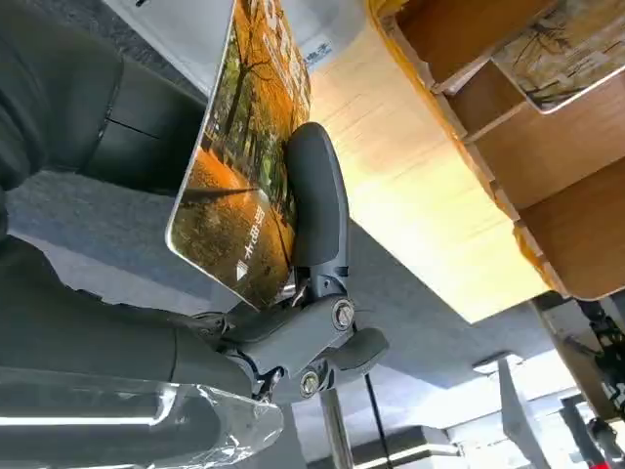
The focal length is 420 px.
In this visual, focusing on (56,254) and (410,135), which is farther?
(56,254)

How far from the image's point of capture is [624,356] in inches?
62.54

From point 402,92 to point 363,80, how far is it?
2.9cm

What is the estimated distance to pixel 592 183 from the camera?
23.6 cm

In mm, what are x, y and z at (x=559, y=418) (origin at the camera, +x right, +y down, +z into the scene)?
(2752, 2060, 4746)

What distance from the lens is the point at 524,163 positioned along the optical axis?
0.765ft

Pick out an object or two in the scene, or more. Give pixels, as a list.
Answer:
- card (242, 166)

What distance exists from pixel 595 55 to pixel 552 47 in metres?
0.019

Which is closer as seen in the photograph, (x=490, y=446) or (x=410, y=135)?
(x=410, y=135)

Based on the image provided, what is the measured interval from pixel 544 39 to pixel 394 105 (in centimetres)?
13.1

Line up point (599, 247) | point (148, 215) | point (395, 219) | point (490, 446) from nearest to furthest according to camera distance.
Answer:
point (599, 247)
point (395, 219)
point (148, 215)
point (490, 446)

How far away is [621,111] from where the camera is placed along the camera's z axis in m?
0.216

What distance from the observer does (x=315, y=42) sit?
198mm

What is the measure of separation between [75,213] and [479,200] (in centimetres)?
122.3

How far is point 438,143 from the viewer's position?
304 millimetres

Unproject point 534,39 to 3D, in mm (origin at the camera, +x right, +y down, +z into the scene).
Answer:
(76, -67, 146)

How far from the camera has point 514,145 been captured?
22.7 cm

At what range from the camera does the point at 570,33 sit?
13.5cm
